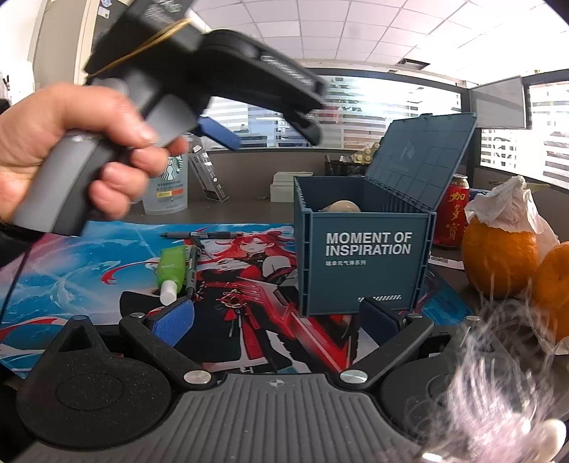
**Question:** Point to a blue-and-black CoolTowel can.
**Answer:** Not in view.

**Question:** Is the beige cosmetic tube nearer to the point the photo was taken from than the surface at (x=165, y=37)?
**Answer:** Can't see any beige cosmetic tube.

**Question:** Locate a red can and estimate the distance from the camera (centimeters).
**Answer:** (x=455, y=217), 32.6 cm

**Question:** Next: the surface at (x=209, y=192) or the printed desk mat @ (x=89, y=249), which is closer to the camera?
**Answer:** The printed desk mat @ (x=89, y=249).

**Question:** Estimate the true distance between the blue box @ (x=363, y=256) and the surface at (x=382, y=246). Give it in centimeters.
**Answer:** Approx. 1.8 cm.

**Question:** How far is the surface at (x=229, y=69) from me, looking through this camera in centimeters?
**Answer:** Approx. 12.7 cm.

